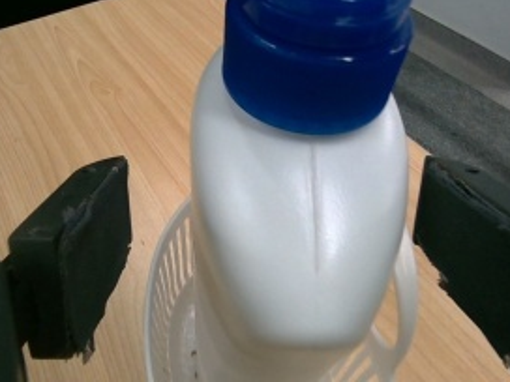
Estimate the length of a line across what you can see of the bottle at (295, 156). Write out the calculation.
True size ≈ 4.6 cm
Edge pixels: (193, 154), (406, 160)
Apparent size = sqrt((406 - 193)^2 + (160 - 154)^2) = 213 px
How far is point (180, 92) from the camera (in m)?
0.400
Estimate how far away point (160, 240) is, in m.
0.187
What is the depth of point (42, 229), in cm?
6.6
